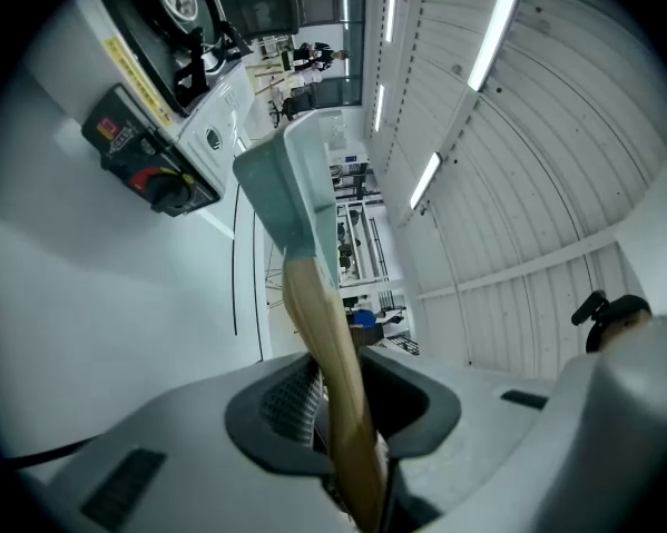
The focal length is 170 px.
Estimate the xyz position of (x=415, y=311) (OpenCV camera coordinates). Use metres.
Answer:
(1.903, 1.032, 3.571)

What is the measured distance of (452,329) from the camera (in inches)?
99.70

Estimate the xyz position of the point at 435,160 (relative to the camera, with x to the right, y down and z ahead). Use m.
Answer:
(1.362, -1.433, 1.829)

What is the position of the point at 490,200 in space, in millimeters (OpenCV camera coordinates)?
(1848, -792, 1470)

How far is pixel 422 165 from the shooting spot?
2.678 meters

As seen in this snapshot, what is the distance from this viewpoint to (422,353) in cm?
330.3

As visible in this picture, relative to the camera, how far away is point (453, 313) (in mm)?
2484

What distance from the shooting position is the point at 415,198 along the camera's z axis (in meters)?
2.645

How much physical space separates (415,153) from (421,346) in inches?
164.10

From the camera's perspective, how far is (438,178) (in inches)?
93.07

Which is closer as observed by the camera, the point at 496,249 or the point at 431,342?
the point at 496,249

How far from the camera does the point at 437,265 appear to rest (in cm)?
292.1

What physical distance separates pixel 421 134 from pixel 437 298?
3.178 metres

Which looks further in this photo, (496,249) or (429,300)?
(429,300)

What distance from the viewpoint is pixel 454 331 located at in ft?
8.085

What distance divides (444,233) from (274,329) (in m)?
3.115

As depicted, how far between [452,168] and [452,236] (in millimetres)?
1059

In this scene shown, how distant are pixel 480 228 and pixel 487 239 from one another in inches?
6.91

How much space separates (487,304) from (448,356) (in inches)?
62.86

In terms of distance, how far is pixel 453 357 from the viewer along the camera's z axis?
2.503 meters
